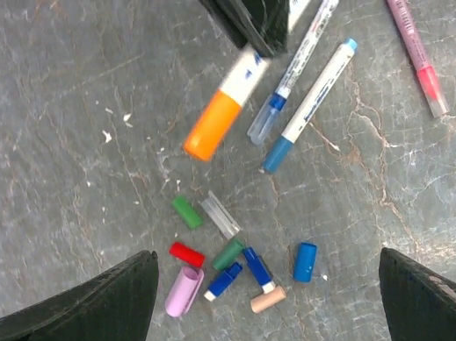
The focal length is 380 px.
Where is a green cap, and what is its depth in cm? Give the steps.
Pixel: (190, 216)
Edges: (176, 198), (198, 227)
Span in the image = √((198 − 176)² + (227 − 198)²) = 36 px
Actual span ≈ 3.1 cm
Depth = focal length × actual span ÷ span in the image = 380 × 3.1 ÷ 36 = 32.7 cm
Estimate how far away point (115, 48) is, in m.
0.326
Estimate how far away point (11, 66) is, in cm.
33.8
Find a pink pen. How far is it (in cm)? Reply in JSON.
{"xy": [409, 32], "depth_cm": 29.0}
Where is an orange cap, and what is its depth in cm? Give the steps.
Pixel: (220, 113)
Edges: (193, 156), (230, 98)
Span in the image = √((230 − 193)² + (156 − 98)²) = 69 px
Actual span ≈ 3.1 cm
Depth = focal length × actual span ÷ span in the image = 380 × 3.1 ÷ 69 = 17.1 cm
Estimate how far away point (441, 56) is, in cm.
29.9
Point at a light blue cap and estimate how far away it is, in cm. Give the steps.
Pixel: (283, 145)
Edges: (266, 171), (287, 139)
Span in the image = √((287 − 266)² + (171 − 139)²) = 38 px
Actual span ≈ 3.1 cm
Depth = focal length × actual span ÷ span in the image = 380 × 3.1 ÷ 38 = 31.0 cm
